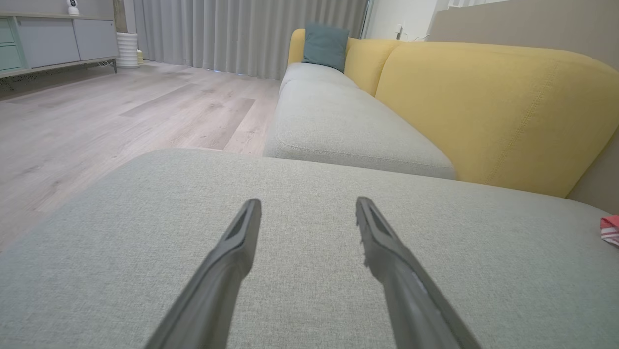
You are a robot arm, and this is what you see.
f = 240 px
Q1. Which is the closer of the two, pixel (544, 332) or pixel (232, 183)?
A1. pixel (544, 332)

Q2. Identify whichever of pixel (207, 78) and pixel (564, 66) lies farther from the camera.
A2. pixel (207, 78)

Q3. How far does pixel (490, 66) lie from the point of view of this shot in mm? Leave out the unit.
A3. 716

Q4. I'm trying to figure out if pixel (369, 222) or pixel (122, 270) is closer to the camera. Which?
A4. pixel (369, 222)

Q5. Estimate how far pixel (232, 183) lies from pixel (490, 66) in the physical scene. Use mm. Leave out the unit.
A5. 816

